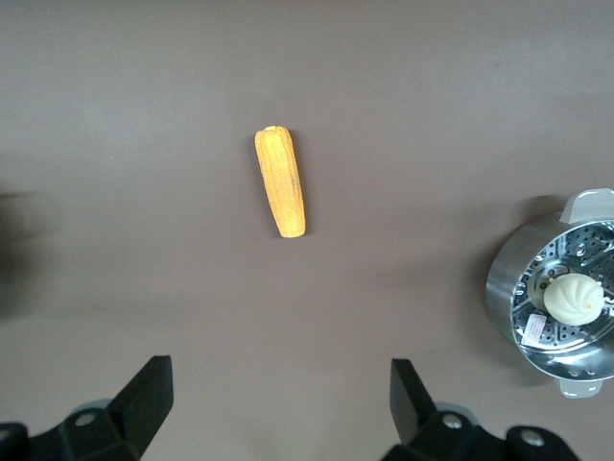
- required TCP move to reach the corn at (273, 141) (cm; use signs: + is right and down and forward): (-3, -14, +35)
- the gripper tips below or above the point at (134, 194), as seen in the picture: below
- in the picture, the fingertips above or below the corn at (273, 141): below
